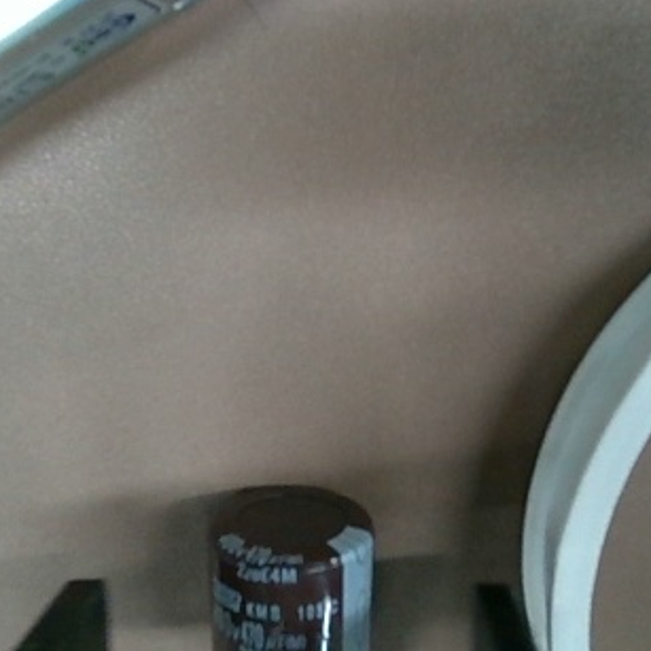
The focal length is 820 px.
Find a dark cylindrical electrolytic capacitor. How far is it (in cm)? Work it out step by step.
Location: (293, 548)
Opposite edges: (213, 636), (367, 636)
Size in the image = 367 - 213 = 154 px
Physical size ~ 2.7 cm
Distance = focal length * physical size / size in the image = 820 * 2.7 / 154 = 14.4 cm
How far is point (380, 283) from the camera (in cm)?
15.2
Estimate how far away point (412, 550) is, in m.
0.17
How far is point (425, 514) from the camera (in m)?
0.16
